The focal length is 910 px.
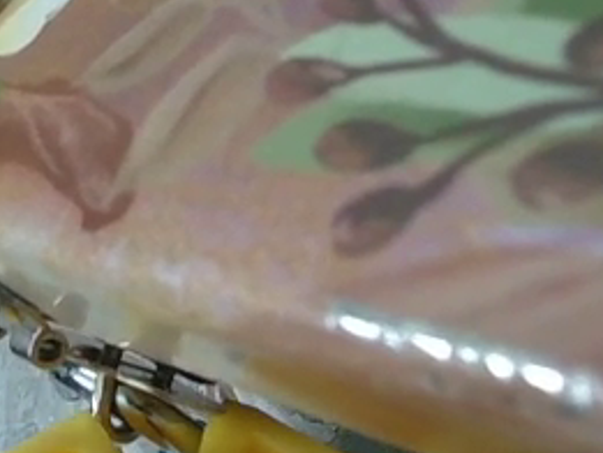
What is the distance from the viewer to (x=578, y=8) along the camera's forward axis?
44 mm

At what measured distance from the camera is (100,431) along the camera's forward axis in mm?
87

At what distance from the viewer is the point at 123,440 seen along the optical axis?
0.283 ft

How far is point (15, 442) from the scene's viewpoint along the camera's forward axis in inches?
7.43

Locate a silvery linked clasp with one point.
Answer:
(15, 329)
